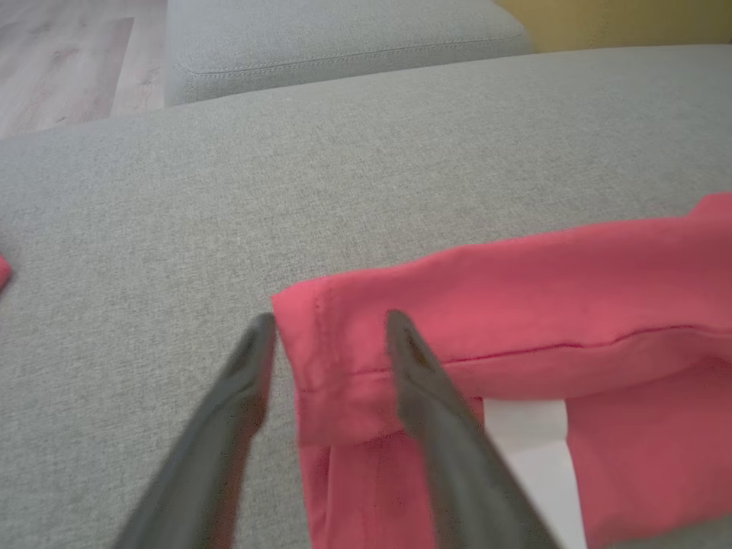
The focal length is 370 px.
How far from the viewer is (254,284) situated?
0.17 m

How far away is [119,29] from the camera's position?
1.64 meters

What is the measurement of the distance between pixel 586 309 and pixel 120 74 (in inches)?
66.73

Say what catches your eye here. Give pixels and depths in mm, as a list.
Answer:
- garment (566, 290): 128 mm

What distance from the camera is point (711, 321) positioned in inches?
5.01

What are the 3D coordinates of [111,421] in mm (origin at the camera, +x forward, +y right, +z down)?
(131, -98, 57)

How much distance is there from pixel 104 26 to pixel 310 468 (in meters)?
2.36

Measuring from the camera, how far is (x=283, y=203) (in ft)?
0.70

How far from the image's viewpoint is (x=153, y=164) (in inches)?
9.59

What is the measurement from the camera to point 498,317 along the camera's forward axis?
0.12 metres

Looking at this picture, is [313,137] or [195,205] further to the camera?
[313,137]

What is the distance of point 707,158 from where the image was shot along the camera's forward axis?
0.26 metres

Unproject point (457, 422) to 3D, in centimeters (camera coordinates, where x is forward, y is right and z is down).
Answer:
(7.3, 1.8, 2.9)

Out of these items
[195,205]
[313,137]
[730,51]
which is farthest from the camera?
[730,51]

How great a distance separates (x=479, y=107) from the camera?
0.29 metres

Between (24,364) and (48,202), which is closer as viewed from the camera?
(24,364)

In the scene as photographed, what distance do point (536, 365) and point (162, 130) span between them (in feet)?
1.00

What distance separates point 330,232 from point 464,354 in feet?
0.35
